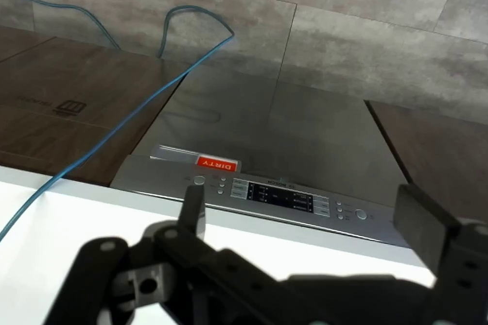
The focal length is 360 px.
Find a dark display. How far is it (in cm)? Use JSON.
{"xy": [289, 199], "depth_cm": 64.0}
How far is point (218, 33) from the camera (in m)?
1.246
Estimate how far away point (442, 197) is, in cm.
73.0
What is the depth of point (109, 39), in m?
1.314
